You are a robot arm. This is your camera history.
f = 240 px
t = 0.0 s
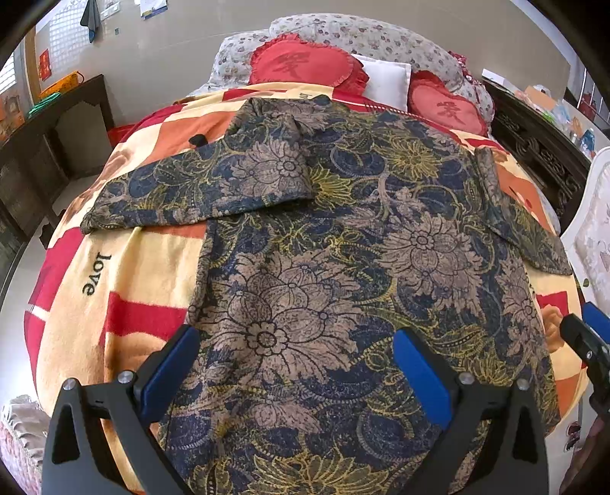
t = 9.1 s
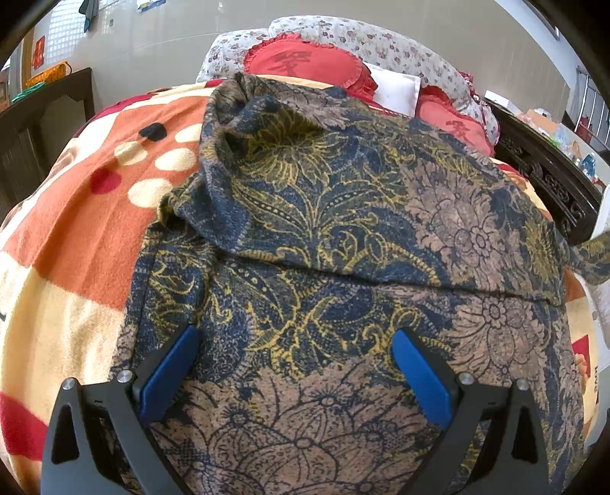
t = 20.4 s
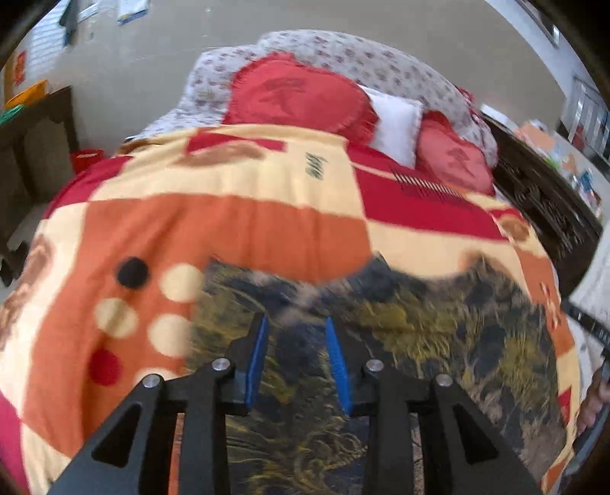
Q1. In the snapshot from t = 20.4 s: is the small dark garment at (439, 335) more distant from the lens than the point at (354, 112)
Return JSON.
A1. {"answer": false}

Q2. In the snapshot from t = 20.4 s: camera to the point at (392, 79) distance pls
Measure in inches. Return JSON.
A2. {"answer_in": 22.9}

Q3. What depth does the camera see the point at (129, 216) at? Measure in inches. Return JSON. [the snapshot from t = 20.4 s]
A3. {"answer_in": 7.4}

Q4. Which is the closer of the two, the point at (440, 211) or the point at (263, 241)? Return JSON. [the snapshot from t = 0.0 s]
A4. {"answer": "point at (263, 241)"}

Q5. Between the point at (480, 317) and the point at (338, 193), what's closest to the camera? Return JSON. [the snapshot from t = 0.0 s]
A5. {"answer": "point at (480, 317)"}

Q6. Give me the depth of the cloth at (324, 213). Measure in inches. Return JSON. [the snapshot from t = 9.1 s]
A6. {"answer_in": 6.1}

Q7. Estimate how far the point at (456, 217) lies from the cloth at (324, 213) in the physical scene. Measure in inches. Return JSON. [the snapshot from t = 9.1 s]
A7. {"answer_in": 5.1}

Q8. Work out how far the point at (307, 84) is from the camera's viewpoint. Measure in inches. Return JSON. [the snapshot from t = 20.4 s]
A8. {"answer_in": 19.0}

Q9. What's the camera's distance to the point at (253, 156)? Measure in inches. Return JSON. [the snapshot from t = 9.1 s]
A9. {"answer_in": 7.0}

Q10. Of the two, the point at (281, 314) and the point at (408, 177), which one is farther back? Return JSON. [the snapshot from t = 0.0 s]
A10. {"answer": "point at (408, 177)"}

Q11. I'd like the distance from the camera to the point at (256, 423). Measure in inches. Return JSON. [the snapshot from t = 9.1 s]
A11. {"answer_in": 3.1}

